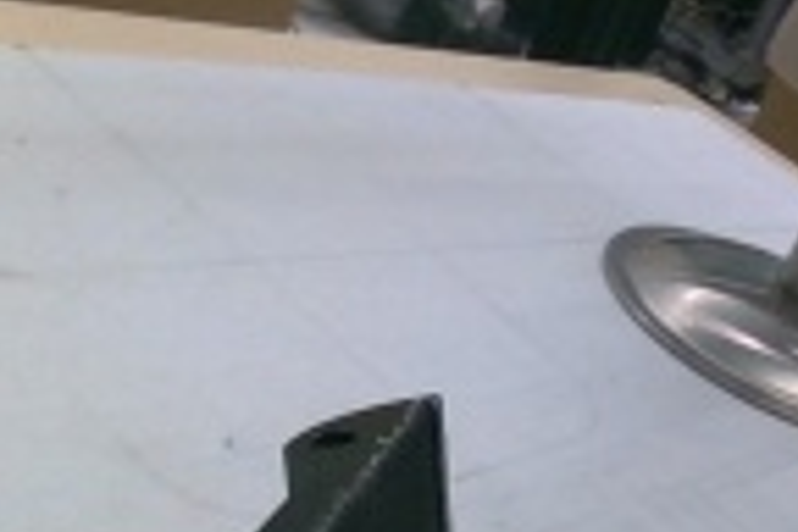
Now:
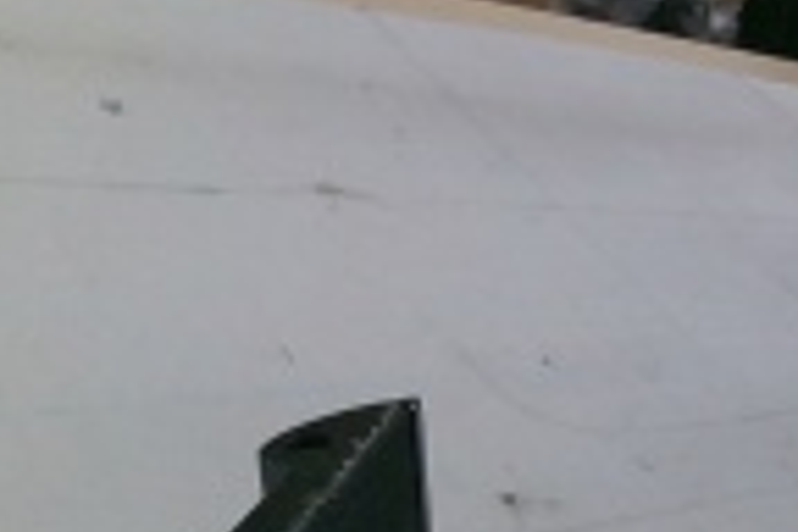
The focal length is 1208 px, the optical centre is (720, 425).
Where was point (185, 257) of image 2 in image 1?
out of view
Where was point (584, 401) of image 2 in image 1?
[272, 485]
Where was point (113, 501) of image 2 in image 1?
out of view
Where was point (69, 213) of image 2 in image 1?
out of view
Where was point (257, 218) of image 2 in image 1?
out of view
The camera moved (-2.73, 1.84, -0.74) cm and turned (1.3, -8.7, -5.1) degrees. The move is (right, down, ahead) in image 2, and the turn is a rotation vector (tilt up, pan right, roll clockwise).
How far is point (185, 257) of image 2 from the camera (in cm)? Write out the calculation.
In image 1: out of view, so can't triangulate
Depth by eye: about 26.5 cm
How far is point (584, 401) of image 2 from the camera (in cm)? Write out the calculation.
In image 1: (272, 485)
Lens distortion: small
With the camera's turn undone = (272, 485) rotated by (-1.3, 8.7, 5.1) degrees = (466, 479)
Shift in x = 466 - 584 = -118 px
Pixels from centre = 466 - 720 = -254 px
Depth = (focal length * move right - pixels from centre * move ahead) / shift = (1208 * (-2.73) - (-254) * (-0.74)) / (-118) = (-3297.84 - 187.96) / (-118) = -3485.8 / (-118) = 29.5 cm
